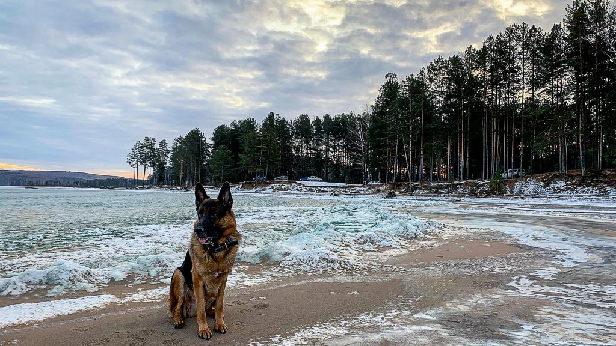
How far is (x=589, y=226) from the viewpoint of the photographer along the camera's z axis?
11.7m

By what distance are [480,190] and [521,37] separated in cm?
1864

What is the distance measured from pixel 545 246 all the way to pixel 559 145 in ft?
121

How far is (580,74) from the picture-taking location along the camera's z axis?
98.5ft

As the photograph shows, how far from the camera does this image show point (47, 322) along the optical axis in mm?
3518

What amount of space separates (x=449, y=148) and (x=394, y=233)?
130ft

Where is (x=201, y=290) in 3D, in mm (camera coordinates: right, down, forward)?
(-1119, 1239, 3264)

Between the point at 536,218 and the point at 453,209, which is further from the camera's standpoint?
the point at 453,209

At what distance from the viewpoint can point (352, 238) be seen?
9.07 metres

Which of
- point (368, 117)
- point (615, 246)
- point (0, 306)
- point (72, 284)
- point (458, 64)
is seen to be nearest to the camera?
point (0, 306)

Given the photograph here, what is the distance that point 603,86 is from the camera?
30906 mm

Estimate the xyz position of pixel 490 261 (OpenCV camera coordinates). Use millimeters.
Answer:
(3833, 1850, 6504)

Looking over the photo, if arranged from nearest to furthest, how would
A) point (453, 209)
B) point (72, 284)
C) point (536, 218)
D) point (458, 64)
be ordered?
point (72, 284), point (536, 218), point (453, 209), point (458, 64)

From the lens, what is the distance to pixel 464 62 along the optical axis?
42656 mm

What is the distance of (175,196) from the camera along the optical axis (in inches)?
1957

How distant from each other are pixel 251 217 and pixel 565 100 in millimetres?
35604

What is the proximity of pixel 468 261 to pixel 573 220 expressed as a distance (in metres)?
11.1

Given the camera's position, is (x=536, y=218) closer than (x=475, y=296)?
No

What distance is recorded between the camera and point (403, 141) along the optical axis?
154ft

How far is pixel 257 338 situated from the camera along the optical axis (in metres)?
3.17

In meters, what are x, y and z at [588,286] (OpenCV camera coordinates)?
(4.23, 1.71, 4.68)

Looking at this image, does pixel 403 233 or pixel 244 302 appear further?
pixel 403 233

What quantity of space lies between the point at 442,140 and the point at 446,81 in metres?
8.82
